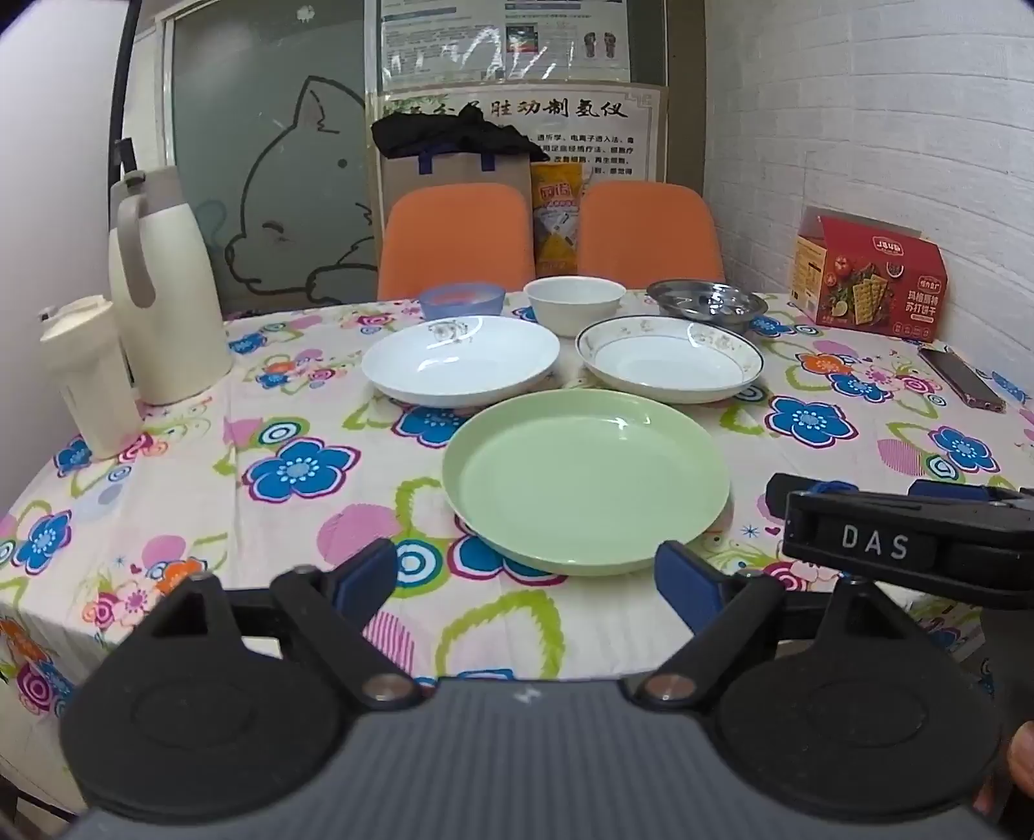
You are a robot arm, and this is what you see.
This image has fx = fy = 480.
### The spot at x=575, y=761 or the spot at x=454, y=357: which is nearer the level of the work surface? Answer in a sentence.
The one that's lower is the spot at x=454, y=357.

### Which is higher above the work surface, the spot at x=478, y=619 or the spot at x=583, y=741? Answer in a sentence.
The one that's higher is the spot at x=583, y=741.

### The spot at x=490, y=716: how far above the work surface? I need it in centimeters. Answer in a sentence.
Measured up from the work surface, the spot at x=490, y=716 is at 13.2 cm.

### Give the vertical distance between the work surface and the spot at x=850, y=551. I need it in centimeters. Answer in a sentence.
The spot at x=850, y=551 is 9.0 cm above the work surface.

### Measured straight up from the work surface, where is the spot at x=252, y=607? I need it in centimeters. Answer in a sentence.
Measured up from the work surface, the spot at x=252, y=607 is at 11.9 cm.

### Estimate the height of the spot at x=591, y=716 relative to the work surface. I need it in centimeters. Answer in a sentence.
Relative to the work surface, the height of the spot at x=591, y=716 is 13.2 cm.

